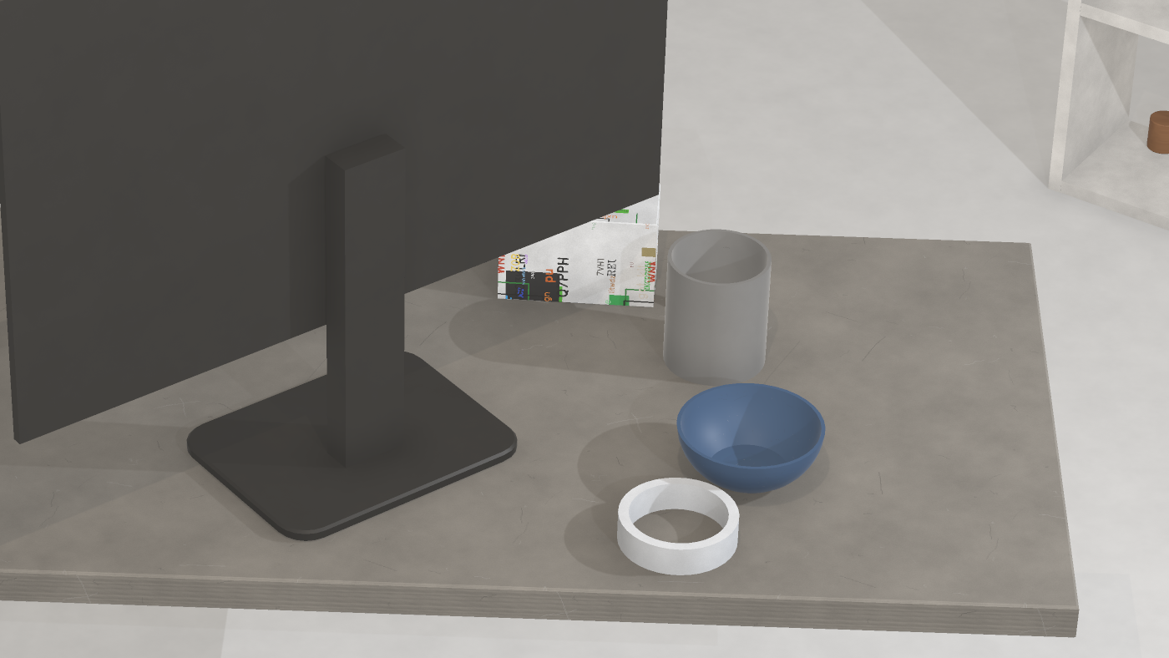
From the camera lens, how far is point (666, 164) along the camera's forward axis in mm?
4877

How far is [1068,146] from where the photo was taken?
4822 mm

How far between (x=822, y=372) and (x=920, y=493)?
0.18 meters

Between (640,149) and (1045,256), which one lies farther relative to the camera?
(1045,256)

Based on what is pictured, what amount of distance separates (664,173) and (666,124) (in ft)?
0.36

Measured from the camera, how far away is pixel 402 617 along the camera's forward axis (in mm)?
4143

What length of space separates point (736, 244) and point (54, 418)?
616 mm

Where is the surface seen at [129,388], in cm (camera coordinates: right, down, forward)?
(-33.5, 4.4, 305.0)

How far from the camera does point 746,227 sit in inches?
187.66

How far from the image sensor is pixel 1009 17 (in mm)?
5192

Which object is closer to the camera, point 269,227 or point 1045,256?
point 269,227

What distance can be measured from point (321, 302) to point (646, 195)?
0.32 metres

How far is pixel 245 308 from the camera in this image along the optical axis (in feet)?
10.13

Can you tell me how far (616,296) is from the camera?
11.184 feet

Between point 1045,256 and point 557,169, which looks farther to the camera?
point 1045,256

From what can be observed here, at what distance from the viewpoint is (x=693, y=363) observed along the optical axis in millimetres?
3315

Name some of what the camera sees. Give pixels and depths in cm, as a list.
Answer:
- mug (716, 307): 328.0 cm
- bowl (750, 436): 324.9 cm

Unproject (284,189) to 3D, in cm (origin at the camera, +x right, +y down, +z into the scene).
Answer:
(-22.1, -10.3, 305.4)
